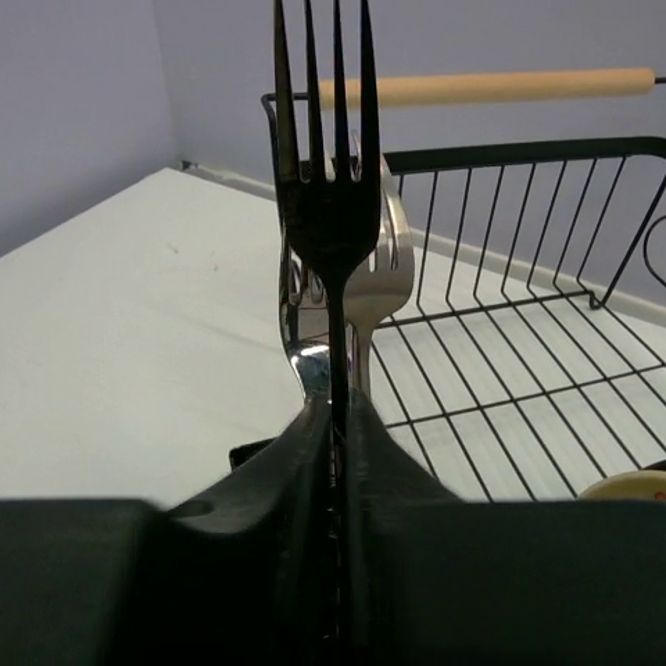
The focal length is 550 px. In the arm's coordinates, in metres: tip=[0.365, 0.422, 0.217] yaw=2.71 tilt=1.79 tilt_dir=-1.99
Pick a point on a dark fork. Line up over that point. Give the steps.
Dark fork: at (330, 215)
Spot straight below the gripper: (340, 407)
Gap right in the image ≈ -0.003 m
Gap up in the image ≈ 0.012 m
Image right, in the arm's axes = (cos(yaw), sin(yaw)) = (cos(2.71), sin(2.71)) = (-0.908, 0.418)
Image up, in the arm's axes = (-sin(yaw), cos(yaw)) = (-0.418, -0.908)
Move = gap right × image right + gap up × image up = -0.003 × (-0.908, 0.418) + 0.012 × (-0.418, -0.908) = (-0.002, -0.012) m
New position = tip + move = (0.365, 0.422) + (-0.002, -0.012) = (0.363, 0.410) m
Length of the move = √((-0.002)² + (-0.012)²) = 0.012 m
Already lined up (within 0.02 m)? 0.012 < 0.02, so yes
